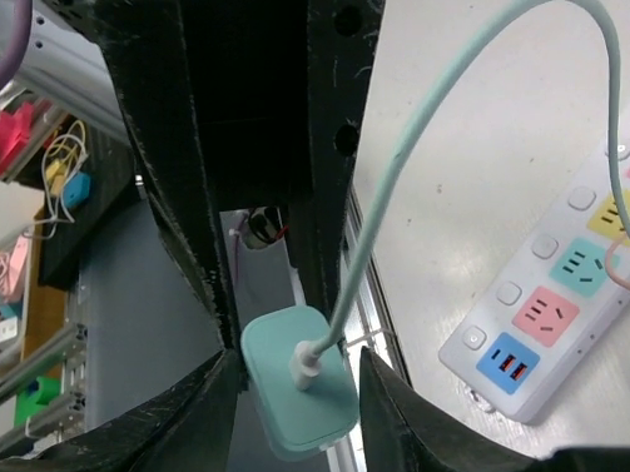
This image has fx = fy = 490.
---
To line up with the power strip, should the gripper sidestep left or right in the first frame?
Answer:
Right
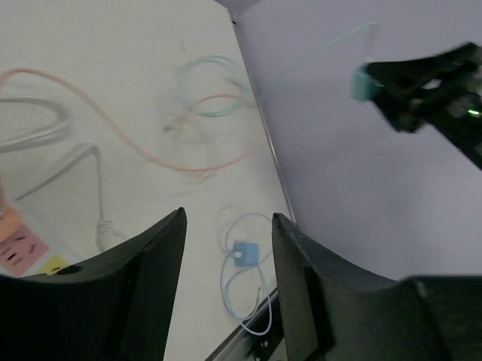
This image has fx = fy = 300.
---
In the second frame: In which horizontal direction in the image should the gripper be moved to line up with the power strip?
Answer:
Left
